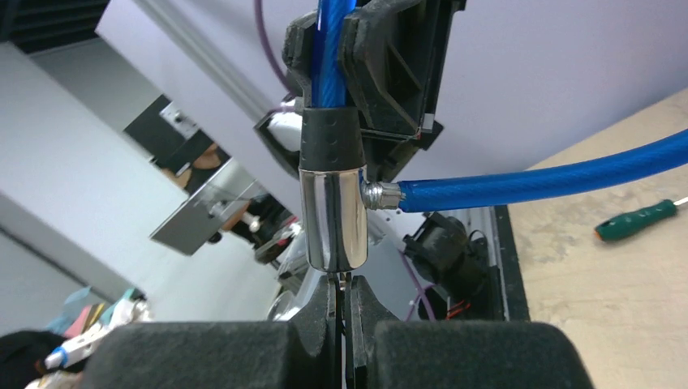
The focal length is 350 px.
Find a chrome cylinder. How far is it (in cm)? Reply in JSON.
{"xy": [335, 220], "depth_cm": 12.2}
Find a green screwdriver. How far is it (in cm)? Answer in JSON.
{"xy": [624, 224], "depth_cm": 43.8}
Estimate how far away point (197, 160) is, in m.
1.282
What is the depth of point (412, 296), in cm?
65.7
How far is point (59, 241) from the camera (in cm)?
272.7
